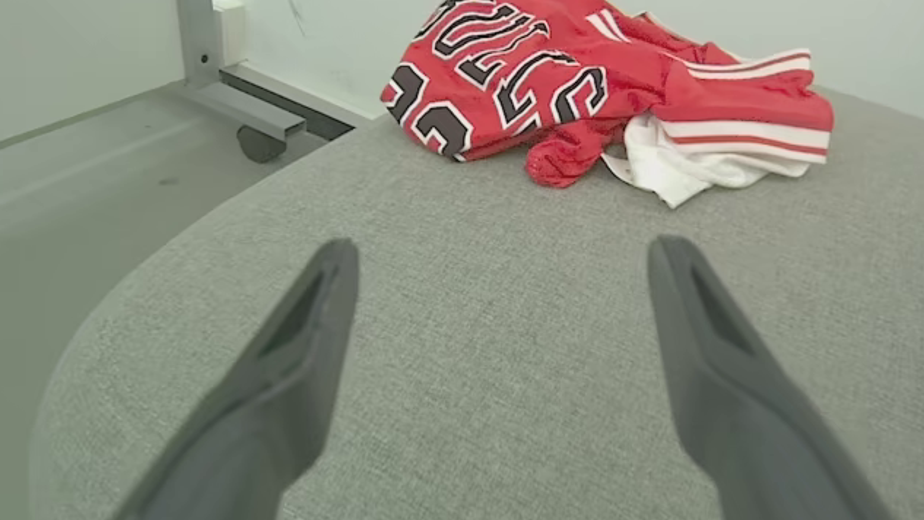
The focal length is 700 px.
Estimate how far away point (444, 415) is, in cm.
24.4
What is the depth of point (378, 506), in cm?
22.3
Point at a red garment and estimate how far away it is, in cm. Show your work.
Pixel: (534, 66)
Opposite edges: (412, 45), (824, 159)
Size in pixels = √((824 − 412)² + (159 − 45)²) = 427 px
Physical size ≈ 23.4 cm
Distance = focal length × physical size ÷ size in pixels = 700 × 23.4 ÷ 427 = 38.4 cm
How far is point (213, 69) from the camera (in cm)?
96.2
